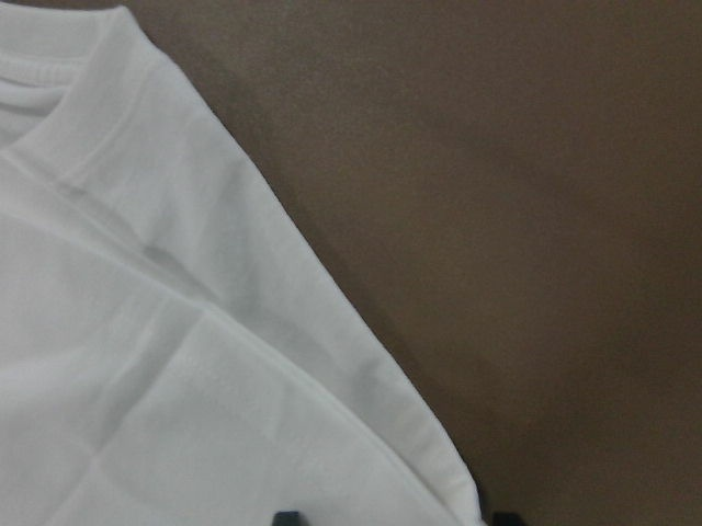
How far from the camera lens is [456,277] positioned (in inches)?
6.11

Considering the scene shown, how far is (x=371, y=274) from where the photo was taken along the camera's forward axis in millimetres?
160

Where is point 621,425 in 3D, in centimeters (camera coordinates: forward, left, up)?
(14.6, -7.7, -4.7)

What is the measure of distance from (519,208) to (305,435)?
9.5 centimetres

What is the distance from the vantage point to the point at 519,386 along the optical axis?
5.94 inches

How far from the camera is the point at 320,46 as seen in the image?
0.544 feet

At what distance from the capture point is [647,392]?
0.475 ft

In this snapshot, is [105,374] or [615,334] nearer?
[615,334]

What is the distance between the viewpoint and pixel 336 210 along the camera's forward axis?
0.16m

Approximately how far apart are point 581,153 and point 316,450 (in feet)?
0.40

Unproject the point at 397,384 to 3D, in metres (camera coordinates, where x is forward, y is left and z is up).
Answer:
(0.155, -0.014, -0.038)

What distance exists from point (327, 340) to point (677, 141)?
11.9 centimetres

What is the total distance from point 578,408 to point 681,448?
0.03 m

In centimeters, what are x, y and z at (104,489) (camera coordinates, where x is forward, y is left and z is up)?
(16.8, 8.2, -7.6)

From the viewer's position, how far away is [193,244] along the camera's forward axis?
169 mm

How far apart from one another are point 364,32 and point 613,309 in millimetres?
115

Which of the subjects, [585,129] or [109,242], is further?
[109,242]

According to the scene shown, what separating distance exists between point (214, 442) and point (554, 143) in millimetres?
141

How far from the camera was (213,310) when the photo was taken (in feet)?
0.54

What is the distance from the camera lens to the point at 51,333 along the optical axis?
174 mm
